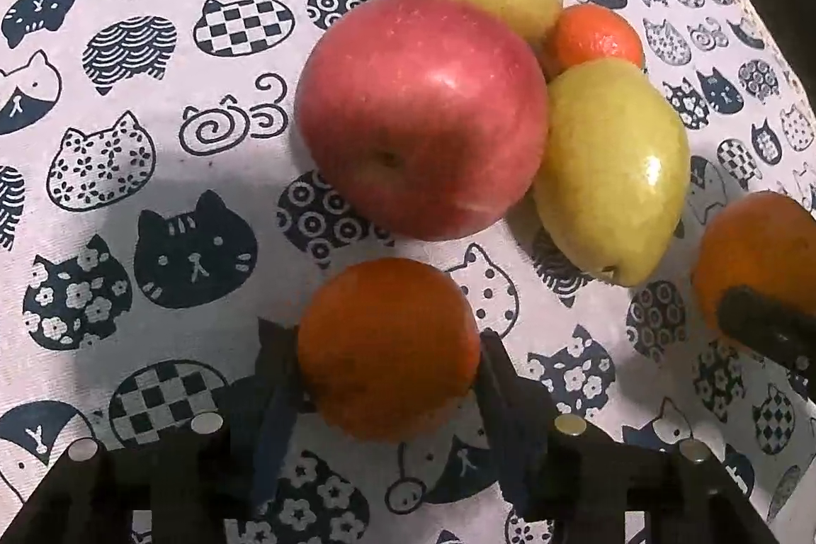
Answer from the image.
Which object has the smaller footprint in reality, the red apple or the small orange at (x=387, y=346)?
Answer: The small orange.
Tell me whether the small orange at (x=387, y=346) has to head closer to the camera or farther from the camera to reach the small tangerine.
Answer: Farther.
Compared with the red apple, is the small tangerine further right or left in the photo?
Answer: Right.
Hey, the place where the red apple at (x=423, y=115) is: how would the small orange at (x=387, y=346) have to move to get there, in the camera's left/right, up/down and forward/back?
Answer: Right: 0.8 cm; up: 5.0 cm; back: 0.2 cm.
Direction in the image for moving the small orange at (x=387, y=346) to the small tangerine? Answer up or down.
Answer: Up.
